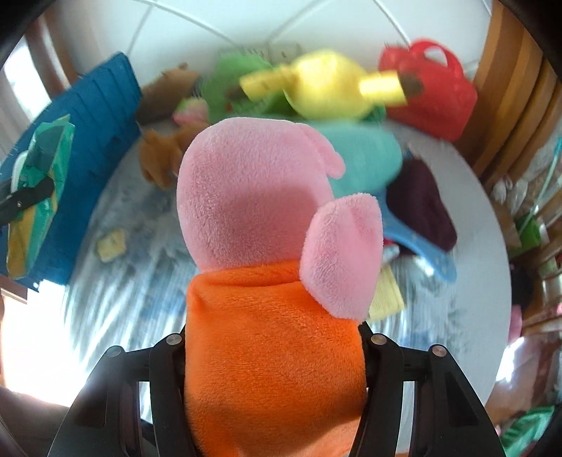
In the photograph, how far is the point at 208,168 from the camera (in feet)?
0.25

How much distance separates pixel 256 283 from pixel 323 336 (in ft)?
0.10

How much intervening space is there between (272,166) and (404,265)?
341 millimetres

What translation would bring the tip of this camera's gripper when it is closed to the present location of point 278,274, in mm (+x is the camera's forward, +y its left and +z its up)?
(-50, 1, 24)

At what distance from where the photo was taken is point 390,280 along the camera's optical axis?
30.6 cm

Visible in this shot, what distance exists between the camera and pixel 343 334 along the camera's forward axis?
68mm

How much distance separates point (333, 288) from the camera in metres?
0.07

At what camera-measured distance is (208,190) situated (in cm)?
7.8

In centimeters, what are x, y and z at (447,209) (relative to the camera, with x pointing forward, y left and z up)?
(37.4, -38.5, 6.9)

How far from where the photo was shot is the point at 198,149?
0.245 feet

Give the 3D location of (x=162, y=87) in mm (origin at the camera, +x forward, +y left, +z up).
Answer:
(459, 342, 456)

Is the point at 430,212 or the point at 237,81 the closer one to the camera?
the point at 430,212

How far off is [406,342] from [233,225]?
335 millimetres

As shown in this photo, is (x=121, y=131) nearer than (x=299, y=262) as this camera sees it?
No

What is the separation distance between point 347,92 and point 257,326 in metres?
0.30

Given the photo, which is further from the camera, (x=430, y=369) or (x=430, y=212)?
(x=430, y=212)

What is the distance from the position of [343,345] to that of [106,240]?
0.49 metres

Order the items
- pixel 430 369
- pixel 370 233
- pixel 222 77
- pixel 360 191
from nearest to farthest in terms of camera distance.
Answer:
pixel 430 369
pixel 370 233
pixel 360 191
pixel 222 77

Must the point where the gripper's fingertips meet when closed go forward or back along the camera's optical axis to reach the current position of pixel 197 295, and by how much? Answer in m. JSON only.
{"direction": "back", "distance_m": 0.050}

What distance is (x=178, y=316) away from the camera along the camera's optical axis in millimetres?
307

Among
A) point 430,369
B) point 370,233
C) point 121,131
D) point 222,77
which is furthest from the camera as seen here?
point 121,131

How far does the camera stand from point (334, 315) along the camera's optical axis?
7.4 centimetres

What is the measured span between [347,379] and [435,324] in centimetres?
34.5

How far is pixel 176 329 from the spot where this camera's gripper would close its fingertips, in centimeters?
25.5

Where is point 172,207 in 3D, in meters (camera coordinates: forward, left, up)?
(0.400, 0.211, 0.066)

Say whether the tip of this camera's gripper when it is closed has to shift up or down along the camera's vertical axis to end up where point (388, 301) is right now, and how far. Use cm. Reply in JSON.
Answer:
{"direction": "down", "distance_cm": 5.8}

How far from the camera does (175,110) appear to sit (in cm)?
54.5
